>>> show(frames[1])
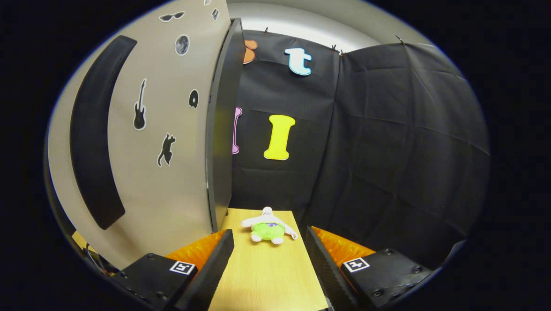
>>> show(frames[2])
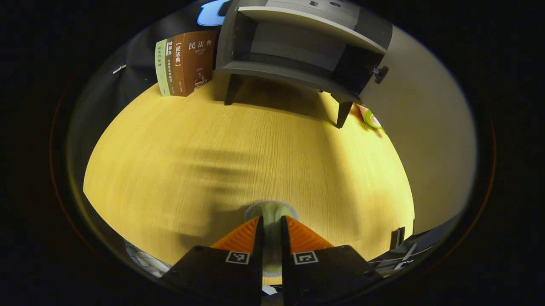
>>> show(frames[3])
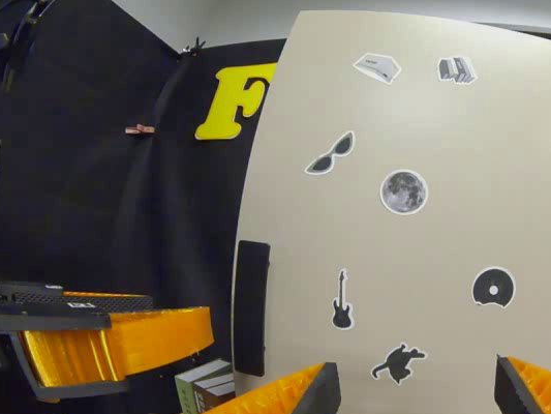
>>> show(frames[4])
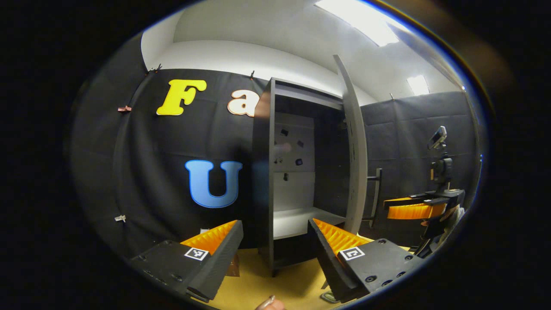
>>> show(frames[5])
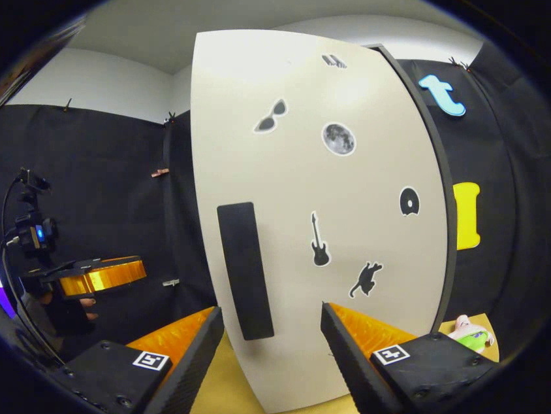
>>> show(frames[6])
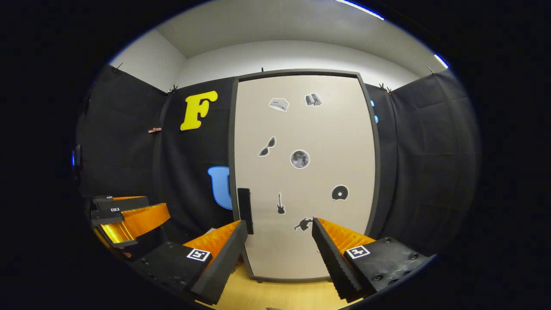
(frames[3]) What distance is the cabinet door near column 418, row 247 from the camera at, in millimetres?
273
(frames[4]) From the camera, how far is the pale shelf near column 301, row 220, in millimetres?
528
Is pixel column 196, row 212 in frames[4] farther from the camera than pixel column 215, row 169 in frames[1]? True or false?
True.
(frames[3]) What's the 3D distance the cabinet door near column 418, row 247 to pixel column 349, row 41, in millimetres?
300
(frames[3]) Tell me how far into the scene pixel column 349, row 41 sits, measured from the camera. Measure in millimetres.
368
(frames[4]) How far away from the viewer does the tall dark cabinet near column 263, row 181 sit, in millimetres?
455
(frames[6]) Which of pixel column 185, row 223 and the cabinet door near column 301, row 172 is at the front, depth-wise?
cabinet door near column 301, row 172
